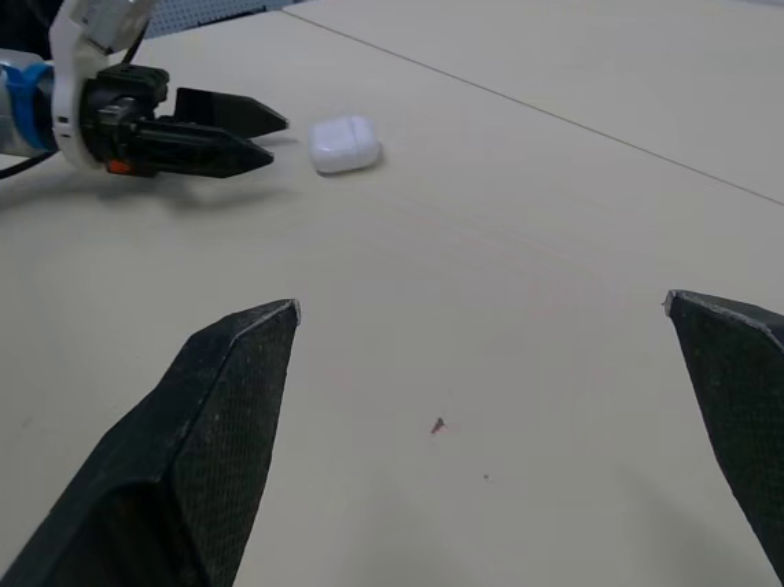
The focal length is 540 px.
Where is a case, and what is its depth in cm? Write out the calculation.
Position in the image: (343, 144)
Opposite edges: (309, 151), (377, 138)
Size in the image = √((377 − 309)² + (151 − 138)²) = 69 px
Actual size ≈ 4.4 cm
Distance from the camera = focal length × actual size / size in the image = 540 × 4.4 / 69 = 34.4 cm
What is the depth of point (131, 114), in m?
0.300
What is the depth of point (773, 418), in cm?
7.1
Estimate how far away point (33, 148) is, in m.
0.318
